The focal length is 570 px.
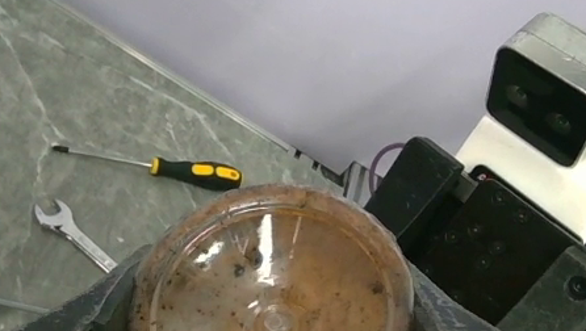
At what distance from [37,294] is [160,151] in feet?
0.736

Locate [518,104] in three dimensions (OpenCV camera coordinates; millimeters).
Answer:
(82, -22, 206)

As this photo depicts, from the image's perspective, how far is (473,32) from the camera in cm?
67.2

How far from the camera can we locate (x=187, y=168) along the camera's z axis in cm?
62.1

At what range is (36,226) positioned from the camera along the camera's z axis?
50.9cm

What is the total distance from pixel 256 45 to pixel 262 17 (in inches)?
1.50

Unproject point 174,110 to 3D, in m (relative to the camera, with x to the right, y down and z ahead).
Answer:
(-0.145, -0.066, 0.701)

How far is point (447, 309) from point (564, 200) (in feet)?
0.421

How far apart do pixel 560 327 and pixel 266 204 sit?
11.7 centimetres

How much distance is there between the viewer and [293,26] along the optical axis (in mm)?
719

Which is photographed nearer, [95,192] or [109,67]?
[95,192]

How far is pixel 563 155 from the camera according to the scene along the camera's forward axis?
203 mm

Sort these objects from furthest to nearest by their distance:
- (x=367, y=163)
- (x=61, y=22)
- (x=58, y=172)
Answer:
(x=367, y=163) → (x=61, y=22) → (x=58, y=172)

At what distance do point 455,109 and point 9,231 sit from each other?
1.750 feet

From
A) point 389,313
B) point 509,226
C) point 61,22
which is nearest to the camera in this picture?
point 389,313

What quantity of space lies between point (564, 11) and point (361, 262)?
2.060 feet

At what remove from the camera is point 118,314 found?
10.2 centimetres

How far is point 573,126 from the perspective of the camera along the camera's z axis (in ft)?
0.625

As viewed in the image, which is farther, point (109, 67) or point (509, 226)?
point (109, 67)

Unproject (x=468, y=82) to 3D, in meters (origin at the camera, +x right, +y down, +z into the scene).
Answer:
(0.219, -0.103, 0.709)

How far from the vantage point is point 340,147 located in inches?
31.97

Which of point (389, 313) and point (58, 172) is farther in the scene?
point (58, 172)

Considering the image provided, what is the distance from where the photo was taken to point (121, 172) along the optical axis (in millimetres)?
599
